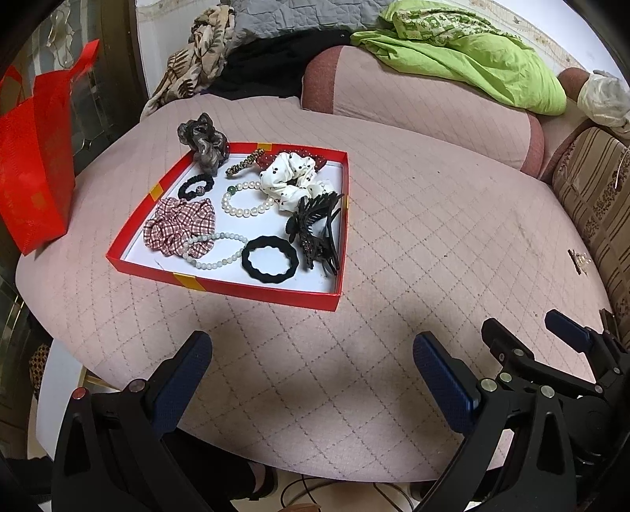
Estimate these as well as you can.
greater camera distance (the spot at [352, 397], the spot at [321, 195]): The spot at [321, 195].
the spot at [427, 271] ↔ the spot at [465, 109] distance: 57 centimetres.
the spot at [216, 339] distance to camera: 20 centimetres.
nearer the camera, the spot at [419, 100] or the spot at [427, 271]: The spot at [427, 271].
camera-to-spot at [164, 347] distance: 19 centimetres.
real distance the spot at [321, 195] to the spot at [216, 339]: 18 centimetres.
